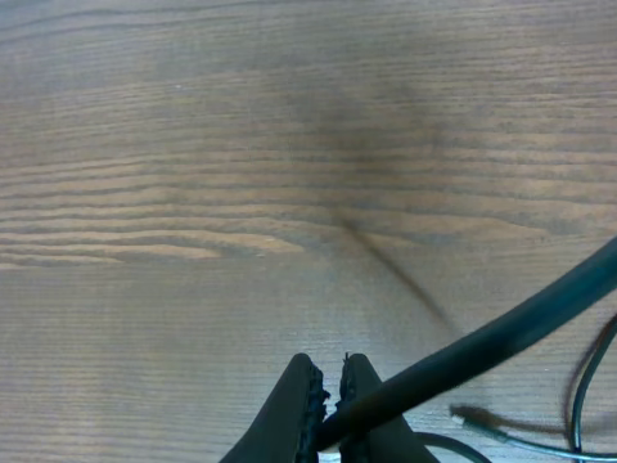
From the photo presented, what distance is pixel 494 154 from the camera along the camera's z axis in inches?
10.79

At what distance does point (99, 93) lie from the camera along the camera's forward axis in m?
0.341

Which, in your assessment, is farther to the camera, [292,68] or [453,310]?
[292,68]

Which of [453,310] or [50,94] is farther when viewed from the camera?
[50,94]

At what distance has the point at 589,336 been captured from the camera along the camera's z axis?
24.3 centimetres

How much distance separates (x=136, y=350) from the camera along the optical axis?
0.295m

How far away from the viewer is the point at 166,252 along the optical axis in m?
0.305

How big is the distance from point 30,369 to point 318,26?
12.92 inches

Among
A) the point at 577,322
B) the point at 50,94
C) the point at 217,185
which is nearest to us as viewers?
the point at 577,322

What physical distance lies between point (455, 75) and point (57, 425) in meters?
0.370

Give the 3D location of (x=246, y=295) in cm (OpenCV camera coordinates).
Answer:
(-4.2, 4.3, 28.8)

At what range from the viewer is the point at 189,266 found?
0.299 metres

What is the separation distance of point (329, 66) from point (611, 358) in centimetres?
26.8

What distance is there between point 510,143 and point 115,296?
296mm

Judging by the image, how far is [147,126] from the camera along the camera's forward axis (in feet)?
1.073

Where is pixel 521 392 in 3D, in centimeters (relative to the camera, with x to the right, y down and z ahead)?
(12.9, 9.8, 24.5)

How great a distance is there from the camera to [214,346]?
0.938 ft
